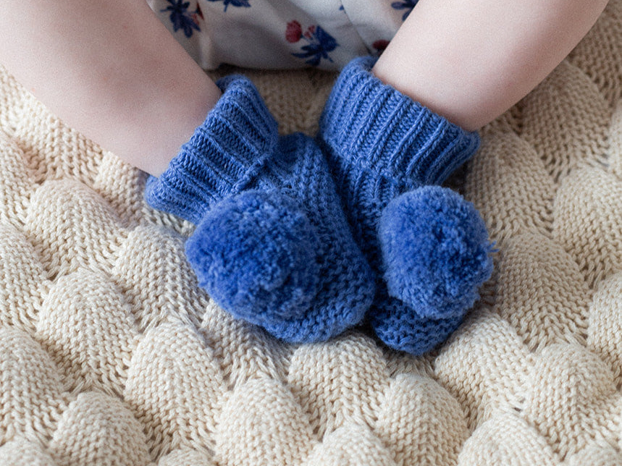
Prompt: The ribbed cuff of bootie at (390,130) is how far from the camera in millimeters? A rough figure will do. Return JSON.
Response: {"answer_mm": 490}

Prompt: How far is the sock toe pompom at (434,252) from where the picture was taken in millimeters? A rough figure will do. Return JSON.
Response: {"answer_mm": 455}

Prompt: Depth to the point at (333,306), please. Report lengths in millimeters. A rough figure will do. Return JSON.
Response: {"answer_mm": 466}

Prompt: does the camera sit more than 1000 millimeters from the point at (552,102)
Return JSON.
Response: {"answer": false}

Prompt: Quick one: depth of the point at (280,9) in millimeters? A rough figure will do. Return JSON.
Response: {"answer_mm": 562}

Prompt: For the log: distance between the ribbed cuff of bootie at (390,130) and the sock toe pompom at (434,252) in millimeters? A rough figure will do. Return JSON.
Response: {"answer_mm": 52}

